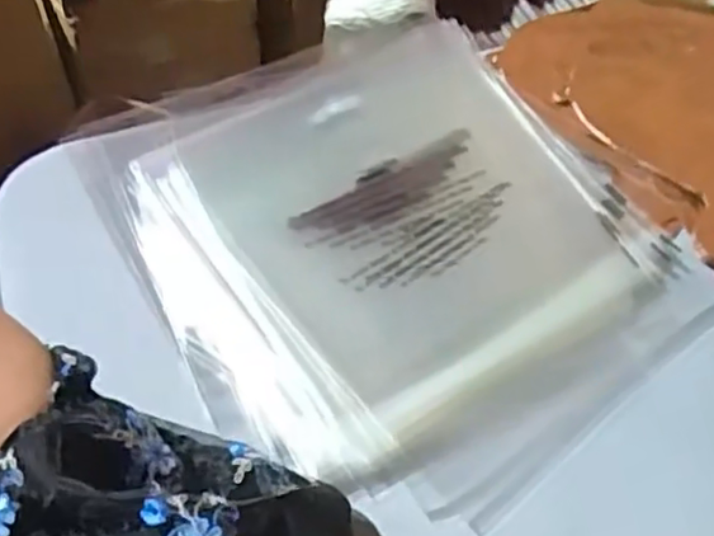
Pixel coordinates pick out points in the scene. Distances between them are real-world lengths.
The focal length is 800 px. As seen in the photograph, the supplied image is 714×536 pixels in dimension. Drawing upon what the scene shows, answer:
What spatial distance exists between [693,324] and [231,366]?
0.818 ft

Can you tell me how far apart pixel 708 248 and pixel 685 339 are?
6.1 centimetres

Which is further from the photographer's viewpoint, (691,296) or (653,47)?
(653,47)

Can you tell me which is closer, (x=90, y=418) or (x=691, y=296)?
(x=90, y=418)

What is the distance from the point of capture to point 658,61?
0.537 meters

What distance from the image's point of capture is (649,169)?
0.488m

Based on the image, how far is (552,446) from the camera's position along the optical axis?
1.307 ft

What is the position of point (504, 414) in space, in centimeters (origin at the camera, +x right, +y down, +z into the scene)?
(7.4, 7.4, 40.4)

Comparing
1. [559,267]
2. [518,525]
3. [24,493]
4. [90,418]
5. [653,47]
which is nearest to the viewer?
[24,493]

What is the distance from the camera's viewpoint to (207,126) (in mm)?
481

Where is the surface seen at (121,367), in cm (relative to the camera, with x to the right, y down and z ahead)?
(-12.1, 5.1, 41.2)

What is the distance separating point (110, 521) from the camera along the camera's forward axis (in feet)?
0.908

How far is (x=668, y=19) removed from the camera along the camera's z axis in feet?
1.819

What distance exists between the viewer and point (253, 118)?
0.476 m

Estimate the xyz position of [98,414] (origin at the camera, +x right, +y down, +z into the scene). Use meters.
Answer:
(-0.102, 0.058, 0.315)

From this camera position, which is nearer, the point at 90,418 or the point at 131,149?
the point at 90,418

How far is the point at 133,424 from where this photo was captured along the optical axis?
1.050 ft

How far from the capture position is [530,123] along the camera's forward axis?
49.1 centimetres

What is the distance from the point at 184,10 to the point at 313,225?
2.564 ft

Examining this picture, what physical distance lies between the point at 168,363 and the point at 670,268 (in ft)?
0.919

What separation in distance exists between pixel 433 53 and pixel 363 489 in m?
0.268

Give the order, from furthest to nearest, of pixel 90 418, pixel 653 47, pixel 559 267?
pixel 653 47, pixel 559 267, pixel 90 418

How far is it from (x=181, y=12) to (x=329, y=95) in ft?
2.359
